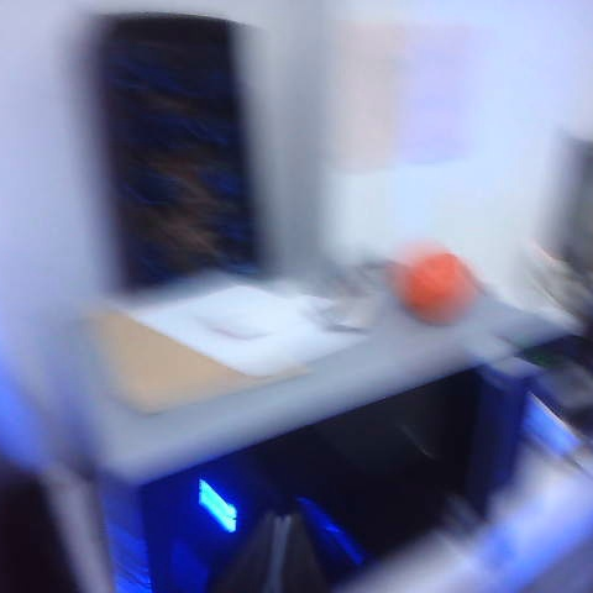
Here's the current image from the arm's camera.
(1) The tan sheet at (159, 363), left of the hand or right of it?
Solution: The answer is left.
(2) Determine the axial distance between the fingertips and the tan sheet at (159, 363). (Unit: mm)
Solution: Something like 341 mm.
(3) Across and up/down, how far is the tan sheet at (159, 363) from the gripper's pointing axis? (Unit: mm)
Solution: Move the gripper 151 mm left and 213 mm down.
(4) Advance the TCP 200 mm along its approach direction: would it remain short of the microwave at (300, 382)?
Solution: Yes.
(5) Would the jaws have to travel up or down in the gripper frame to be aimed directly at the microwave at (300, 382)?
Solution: In the gripper's frame, pointing straight at the microwave at (300, 382) requires the gripper to move down.
